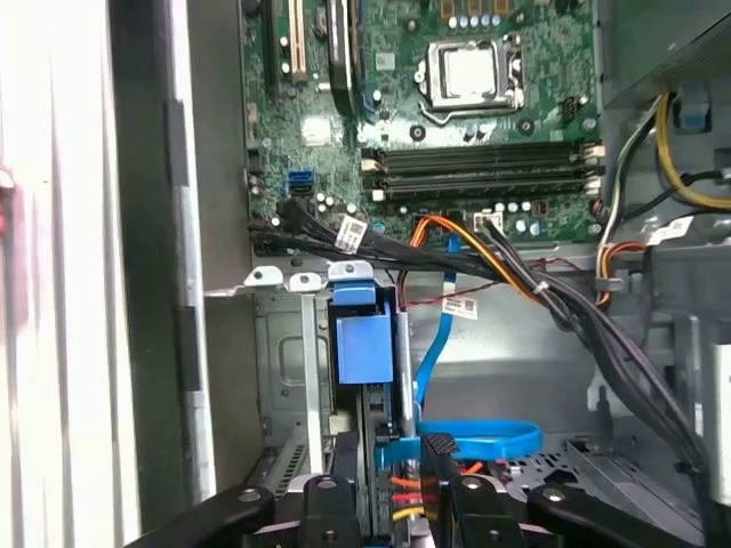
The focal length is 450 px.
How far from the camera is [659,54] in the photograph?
259mm

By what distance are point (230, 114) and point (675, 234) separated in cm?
26.6

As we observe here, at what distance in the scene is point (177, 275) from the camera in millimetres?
168

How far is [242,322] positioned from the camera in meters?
0.305

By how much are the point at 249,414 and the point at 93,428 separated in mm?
149

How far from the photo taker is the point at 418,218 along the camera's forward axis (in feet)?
0.972

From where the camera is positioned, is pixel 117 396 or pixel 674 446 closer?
pixel 674 446

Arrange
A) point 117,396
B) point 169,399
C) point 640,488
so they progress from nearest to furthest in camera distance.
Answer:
point 169,399 → point 640,488 → point 117,396

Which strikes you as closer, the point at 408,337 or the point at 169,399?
the point at 169,399

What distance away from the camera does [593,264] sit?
0.321 meters

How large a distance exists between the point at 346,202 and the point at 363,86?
8.1cm

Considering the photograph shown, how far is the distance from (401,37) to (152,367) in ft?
0.910

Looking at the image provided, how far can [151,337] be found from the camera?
16.5 cm

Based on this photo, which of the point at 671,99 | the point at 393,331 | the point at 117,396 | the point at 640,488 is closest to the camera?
the point at 393,331

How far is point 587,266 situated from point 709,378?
157 millimetres

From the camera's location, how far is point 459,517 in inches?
3.77

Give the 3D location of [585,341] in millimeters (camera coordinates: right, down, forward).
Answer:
(122, 34, 247)

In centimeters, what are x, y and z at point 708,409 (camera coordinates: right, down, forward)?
(13.7, 5.1, 17.7)

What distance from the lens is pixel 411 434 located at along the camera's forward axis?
18.7 centimetres

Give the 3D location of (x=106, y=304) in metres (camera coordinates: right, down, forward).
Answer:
(-0.199, 0.018, 0.349)

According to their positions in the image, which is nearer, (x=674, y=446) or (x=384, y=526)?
(x=384, y=526)

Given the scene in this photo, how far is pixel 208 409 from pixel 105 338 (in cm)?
22.5

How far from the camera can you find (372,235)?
0.825ft
